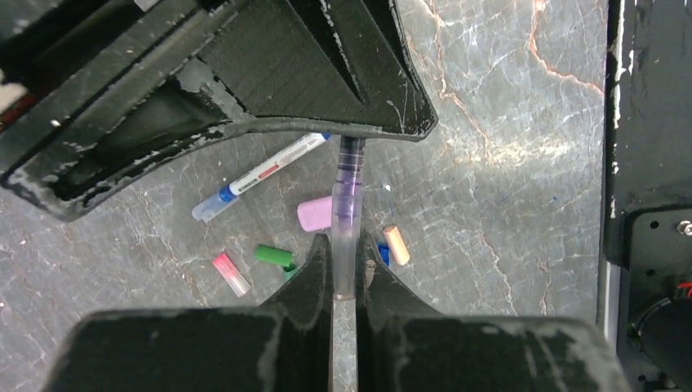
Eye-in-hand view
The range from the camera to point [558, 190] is 26.8 centimeters.
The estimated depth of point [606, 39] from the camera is 23.7 centimeters.
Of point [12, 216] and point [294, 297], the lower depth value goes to point [294, 297].
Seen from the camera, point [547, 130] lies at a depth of 25.6 centimeters.
